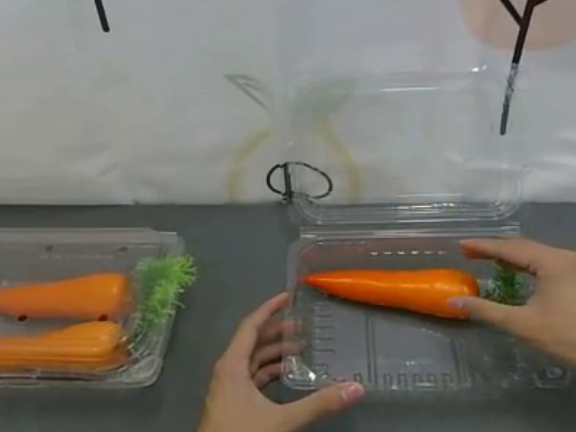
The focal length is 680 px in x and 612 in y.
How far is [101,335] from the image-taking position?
57.3 centimetres

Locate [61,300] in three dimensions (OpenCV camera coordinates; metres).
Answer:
(-0.197, 0.081, 0.605)

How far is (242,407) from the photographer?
0.48m

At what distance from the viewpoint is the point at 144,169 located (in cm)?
68.8

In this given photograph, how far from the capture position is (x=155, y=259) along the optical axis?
0.57m

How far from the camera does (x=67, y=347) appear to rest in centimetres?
57.0

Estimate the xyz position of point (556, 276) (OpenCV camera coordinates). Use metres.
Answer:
(0.182, 0.045, 0.463)

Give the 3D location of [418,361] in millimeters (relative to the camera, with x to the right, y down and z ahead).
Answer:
(108, 133, 570)

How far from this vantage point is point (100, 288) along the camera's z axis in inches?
23.68

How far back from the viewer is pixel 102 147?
668 millimetres

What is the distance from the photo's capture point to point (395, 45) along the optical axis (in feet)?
1.83

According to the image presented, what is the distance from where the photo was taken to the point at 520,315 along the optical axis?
19.21 inches
